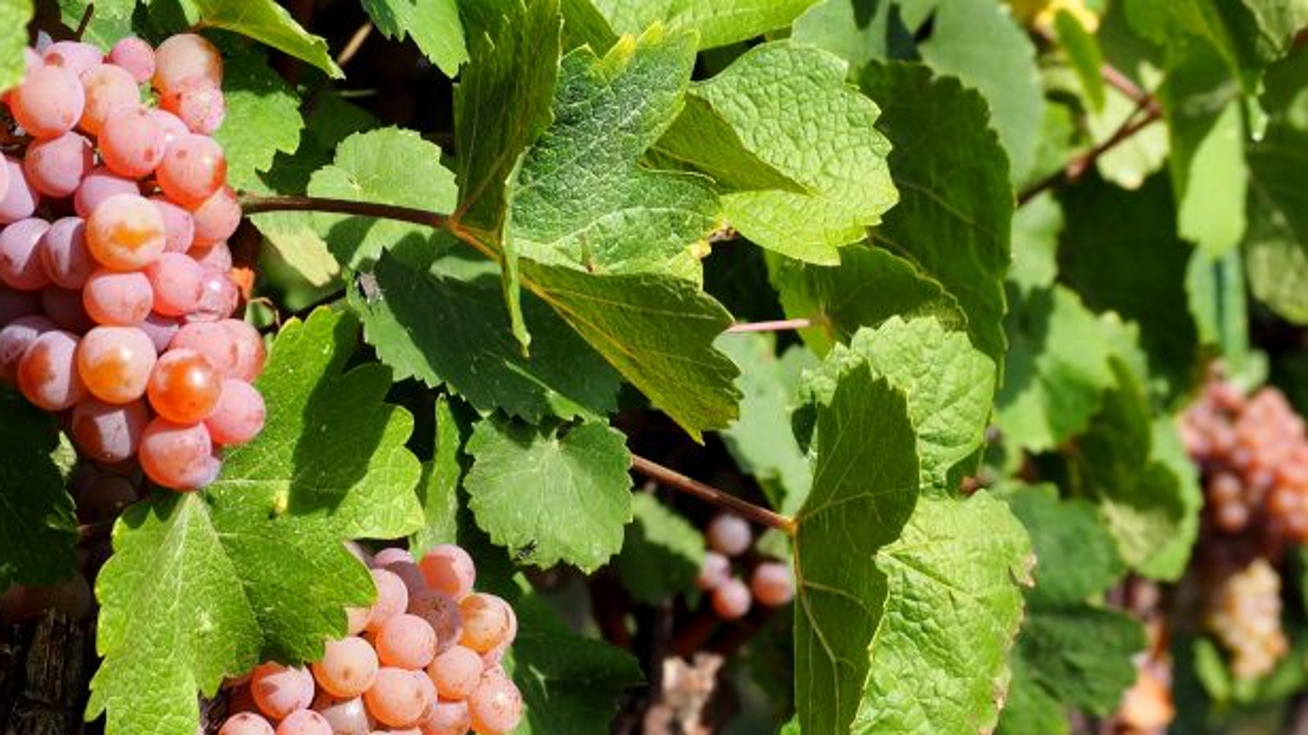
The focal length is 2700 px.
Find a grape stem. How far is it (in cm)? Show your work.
Pixel: (712, 496)
Edges: (633, 462), (795, 530)
Apparent size = √((795 − 633)² + (530 − 462)²) = 176 px
True size ≈ 4.9 cm
Distance from the camera = focal length × true size / apparent size = 2700 × 4.9 / 176 = 75.2 cm
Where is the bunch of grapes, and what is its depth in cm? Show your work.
Pixel: (109, 255)
Edges: (54, 43), (168, 485)
Apparent size = √((168 − 54)² + (485 − 43)²) = 456 px
True size ≈ 9.9 cm
Distance from the camera = focal length × true size / apparent size = 2700 × 9.9 / 456 = 58.6 cm
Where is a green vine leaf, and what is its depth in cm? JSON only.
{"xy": [253, 544], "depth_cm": 61.4}
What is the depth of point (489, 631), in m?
0.67
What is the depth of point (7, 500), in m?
0.61
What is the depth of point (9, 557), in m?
0.60
